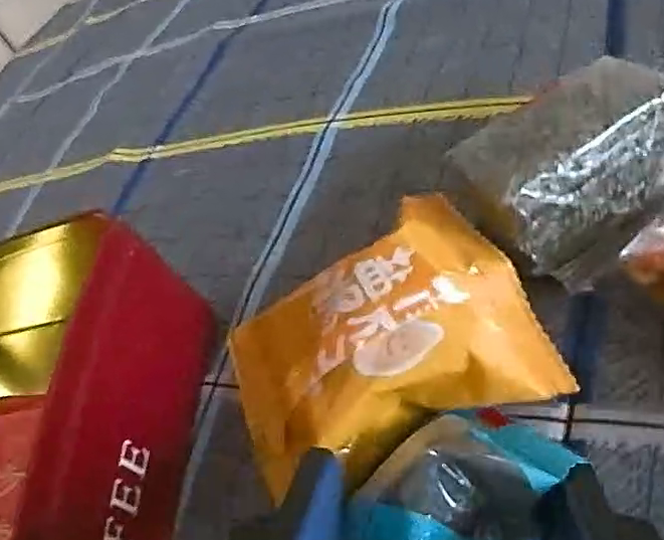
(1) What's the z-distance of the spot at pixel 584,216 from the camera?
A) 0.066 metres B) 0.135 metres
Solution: B
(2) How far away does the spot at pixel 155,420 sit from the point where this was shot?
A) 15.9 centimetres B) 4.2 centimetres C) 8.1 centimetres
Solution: A
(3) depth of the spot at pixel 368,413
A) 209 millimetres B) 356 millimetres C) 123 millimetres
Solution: C
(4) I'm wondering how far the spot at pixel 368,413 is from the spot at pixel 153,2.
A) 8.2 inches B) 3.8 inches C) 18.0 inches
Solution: C
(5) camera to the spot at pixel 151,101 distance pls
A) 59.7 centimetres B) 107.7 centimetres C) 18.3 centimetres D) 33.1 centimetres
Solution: D
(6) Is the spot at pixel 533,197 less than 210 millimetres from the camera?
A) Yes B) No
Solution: A
